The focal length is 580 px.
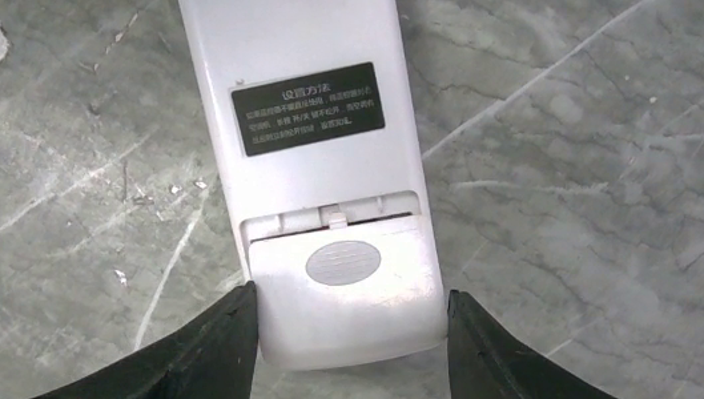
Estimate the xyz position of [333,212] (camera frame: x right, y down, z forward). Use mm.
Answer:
(-5, 4, 153)

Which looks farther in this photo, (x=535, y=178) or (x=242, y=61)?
(x=535, y=178)

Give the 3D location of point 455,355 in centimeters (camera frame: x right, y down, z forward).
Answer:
(2.2, 3.3, 12.1)

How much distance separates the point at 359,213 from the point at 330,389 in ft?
0.216

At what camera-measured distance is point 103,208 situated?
0.174m

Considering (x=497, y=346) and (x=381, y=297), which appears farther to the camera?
(x=381, y=297)

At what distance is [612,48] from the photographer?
16.3cm

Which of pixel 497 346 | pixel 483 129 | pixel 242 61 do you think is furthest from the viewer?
pixel 483 129

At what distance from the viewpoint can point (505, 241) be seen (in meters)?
0.174

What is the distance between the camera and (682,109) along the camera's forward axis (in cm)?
16.6

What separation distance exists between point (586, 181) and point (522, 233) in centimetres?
2.4

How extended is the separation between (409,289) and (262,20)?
0.252ft

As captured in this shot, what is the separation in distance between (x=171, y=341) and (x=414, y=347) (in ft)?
0.225

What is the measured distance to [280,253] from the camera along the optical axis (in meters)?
0.150

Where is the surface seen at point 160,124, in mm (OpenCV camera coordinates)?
(-55, -21, 169)

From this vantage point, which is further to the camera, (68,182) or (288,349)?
(68,182)

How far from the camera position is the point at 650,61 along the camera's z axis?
164 mm

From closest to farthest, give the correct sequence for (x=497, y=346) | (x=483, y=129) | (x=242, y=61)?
(x=497, y=346) → (x=242, y=61) → (x=483, y=129)

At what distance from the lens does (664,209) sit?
0.562ft

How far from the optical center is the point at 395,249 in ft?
0.489

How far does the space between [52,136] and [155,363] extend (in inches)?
4.16

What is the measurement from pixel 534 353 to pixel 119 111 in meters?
0.132

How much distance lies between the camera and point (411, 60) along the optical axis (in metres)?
0.165
